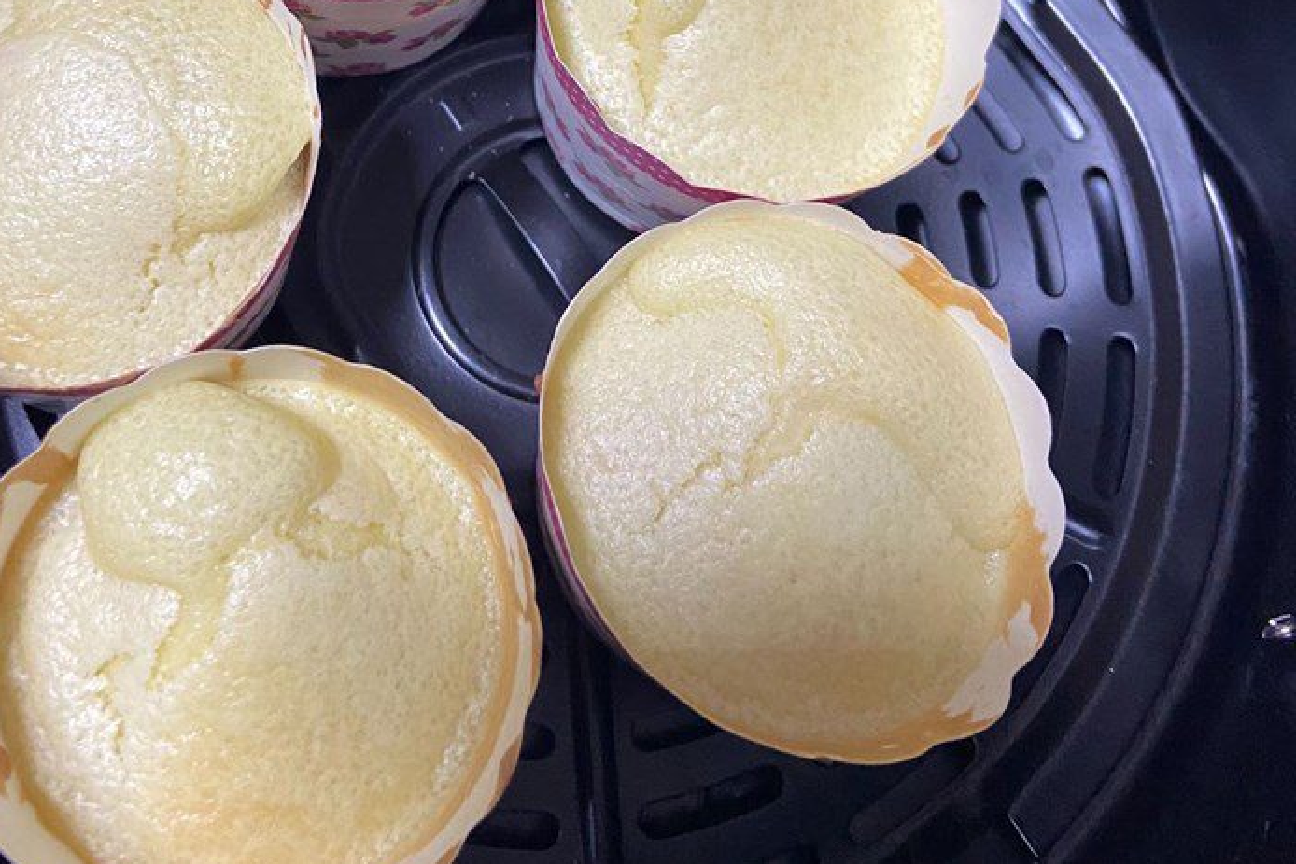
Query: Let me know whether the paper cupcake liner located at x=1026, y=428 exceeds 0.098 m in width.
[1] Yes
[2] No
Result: 2
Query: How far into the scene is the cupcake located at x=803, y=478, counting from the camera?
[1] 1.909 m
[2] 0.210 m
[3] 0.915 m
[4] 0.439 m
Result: 2
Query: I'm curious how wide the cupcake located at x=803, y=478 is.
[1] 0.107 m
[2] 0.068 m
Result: 2
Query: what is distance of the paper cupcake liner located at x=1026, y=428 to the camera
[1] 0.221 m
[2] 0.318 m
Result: 1
